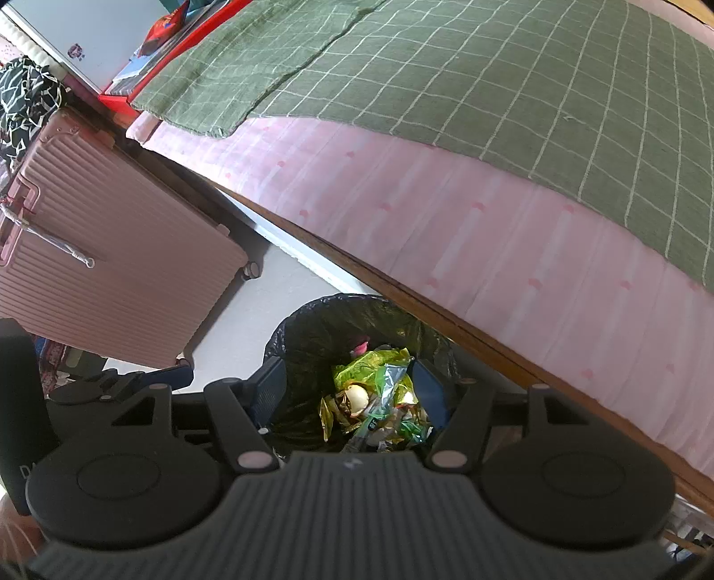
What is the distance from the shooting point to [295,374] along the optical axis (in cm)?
49.8

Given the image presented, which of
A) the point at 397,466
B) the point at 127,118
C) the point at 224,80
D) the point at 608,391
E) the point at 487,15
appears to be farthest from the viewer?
the point at 127,118

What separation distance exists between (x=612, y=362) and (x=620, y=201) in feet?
0.28

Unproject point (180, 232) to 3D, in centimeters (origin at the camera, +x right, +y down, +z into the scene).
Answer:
(-42.7, -13.2, 73.6)

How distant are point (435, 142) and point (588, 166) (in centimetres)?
9.3

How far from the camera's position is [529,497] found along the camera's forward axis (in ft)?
0.14

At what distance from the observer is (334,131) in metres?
0.21

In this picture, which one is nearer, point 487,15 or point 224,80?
point 487,15

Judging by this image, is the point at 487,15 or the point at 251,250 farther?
the point at 251,250

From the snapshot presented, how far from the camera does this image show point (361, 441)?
48.7 cm

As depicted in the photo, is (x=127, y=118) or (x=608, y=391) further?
(x=127, y=118)

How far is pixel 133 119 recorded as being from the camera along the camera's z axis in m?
0.37

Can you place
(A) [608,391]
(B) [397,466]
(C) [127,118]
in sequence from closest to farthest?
(B) [397,466]
(A) [608,391]
(C) [127,118]

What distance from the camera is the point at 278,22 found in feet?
1.02

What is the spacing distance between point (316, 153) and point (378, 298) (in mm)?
267

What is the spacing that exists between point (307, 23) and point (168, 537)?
41.8 centimetres

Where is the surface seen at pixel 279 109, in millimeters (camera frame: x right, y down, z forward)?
(-60, -142, 238)

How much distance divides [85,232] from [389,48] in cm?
67.6

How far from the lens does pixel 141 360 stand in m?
0.83

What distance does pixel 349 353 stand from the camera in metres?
0.58

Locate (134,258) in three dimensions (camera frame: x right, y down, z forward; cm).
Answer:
(-52.3, -6.5, 66.6)

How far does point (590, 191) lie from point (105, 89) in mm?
770

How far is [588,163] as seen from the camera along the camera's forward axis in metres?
0.14
